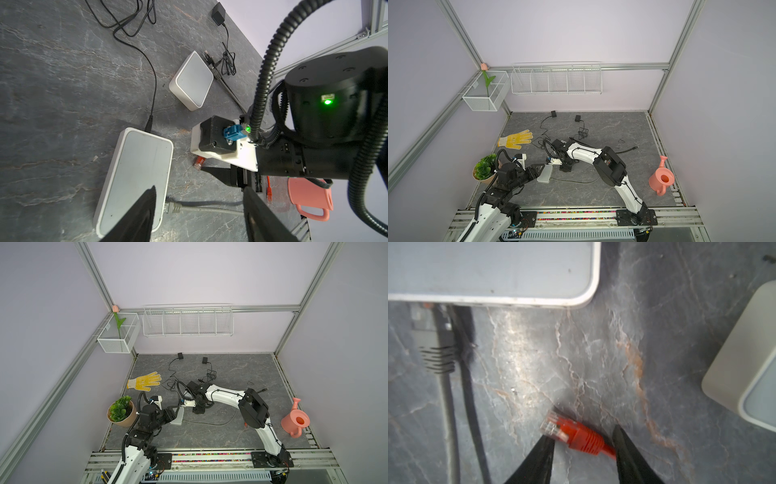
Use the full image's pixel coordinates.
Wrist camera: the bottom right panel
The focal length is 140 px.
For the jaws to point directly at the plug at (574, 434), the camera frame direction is up.
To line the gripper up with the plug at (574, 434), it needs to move 0.5 cm to the left.
